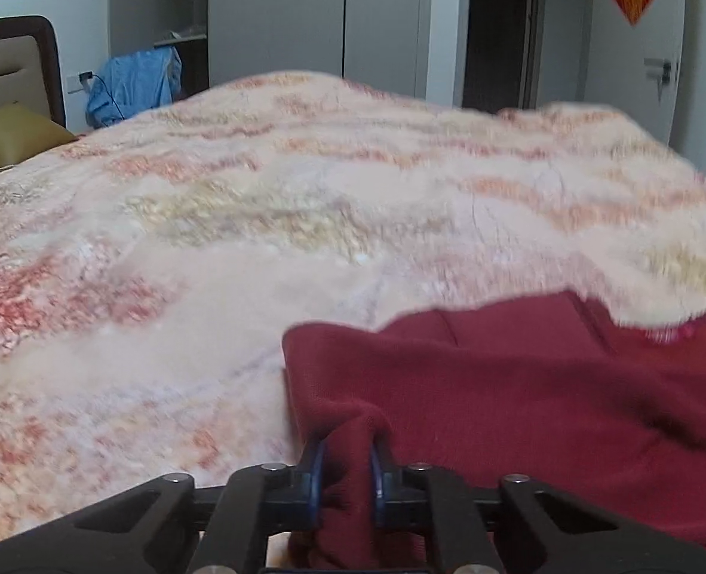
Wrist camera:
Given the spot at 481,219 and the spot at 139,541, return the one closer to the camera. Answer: the spot at 139,541
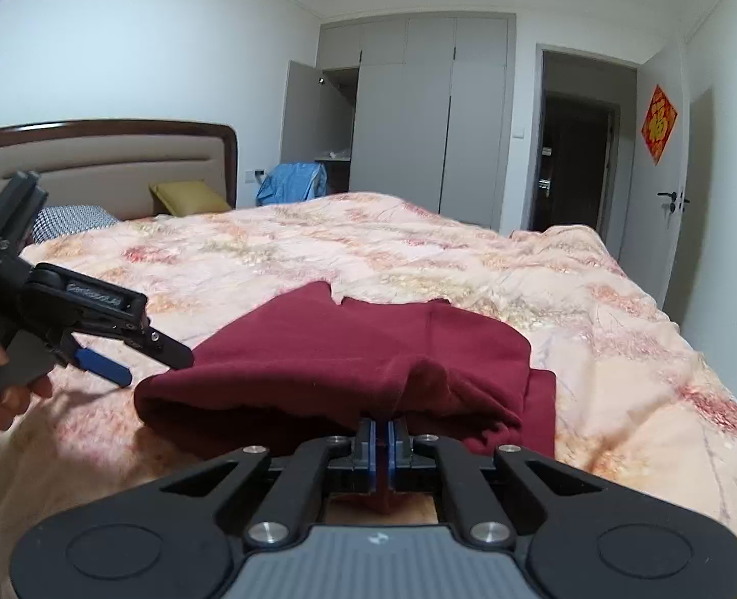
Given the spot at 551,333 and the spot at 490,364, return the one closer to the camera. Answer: the spot at 490,364
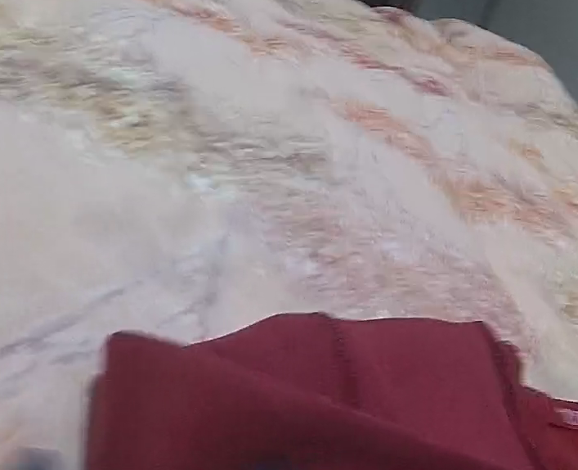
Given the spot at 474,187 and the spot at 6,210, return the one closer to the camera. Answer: the spot at 6,210
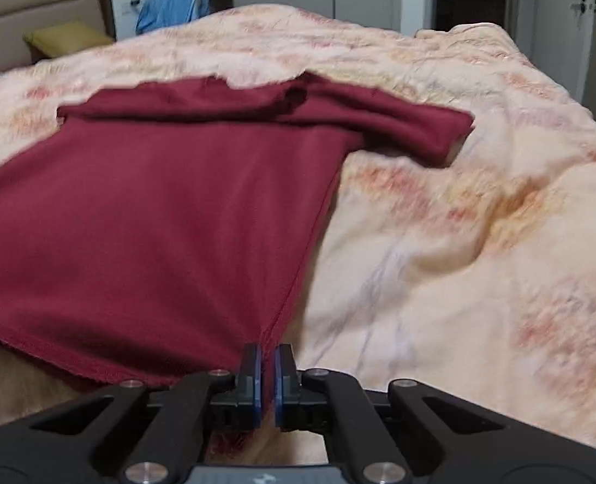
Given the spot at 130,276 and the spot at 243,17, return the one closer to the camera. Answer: the spot at 130,276
